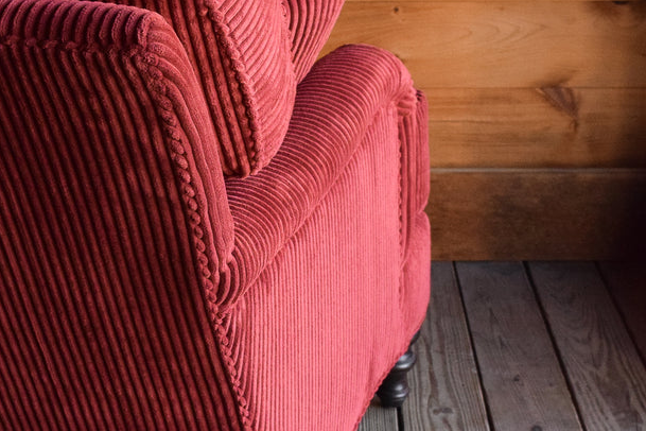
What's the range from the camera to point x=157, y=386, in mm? Around 2042 millimeters.
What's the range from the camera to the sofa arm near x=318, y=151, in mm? Around 2232 millimeters.
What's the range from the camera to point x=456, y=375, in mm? Around 2897 millimeters.
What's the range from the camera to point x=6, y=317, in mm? Around 2035 millimeters.
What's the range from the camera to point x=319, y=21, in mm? Around 2143 millimeters.
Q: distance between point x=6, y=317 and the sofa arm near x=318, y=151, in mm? ~489 millimeters
